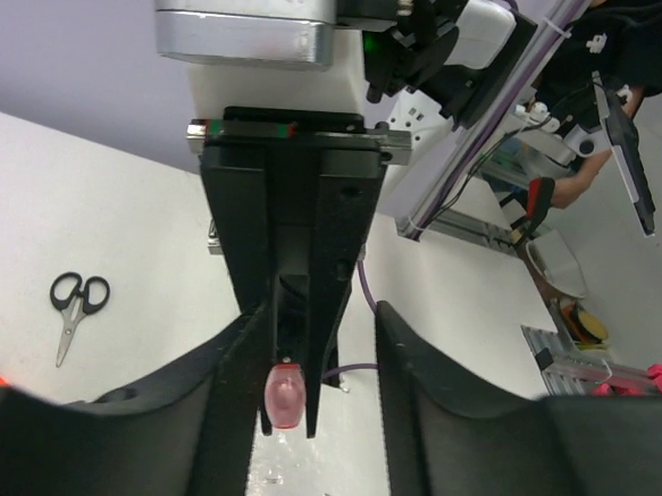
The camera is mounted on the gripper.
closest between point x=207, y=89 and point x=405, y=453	point x=405, y=453
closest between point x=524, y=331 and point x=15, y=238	point x=15, y=238
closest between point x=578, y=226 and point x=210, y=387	point x=210, y=387
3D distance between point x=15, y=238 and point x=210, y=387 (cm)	56.2
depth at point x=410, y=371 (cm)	8.6
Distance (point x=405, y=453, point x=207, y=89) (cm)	12.3
